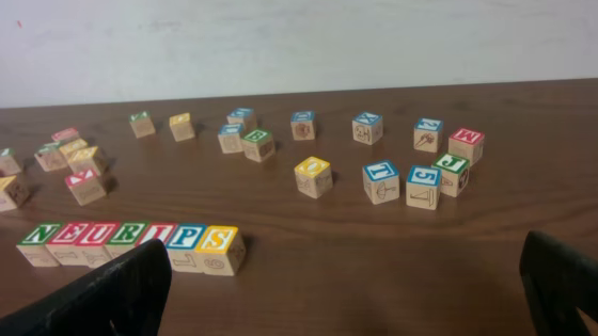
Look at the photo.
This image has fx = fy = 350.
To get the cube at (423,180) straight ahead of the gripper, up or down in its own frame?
down
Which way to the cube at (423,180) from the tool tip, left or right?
right
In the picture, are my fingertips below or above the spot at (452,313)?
above
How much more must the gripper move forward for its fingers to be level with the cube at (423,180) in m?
0.221 metres
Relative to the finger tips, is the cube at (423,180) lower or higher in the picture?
higher
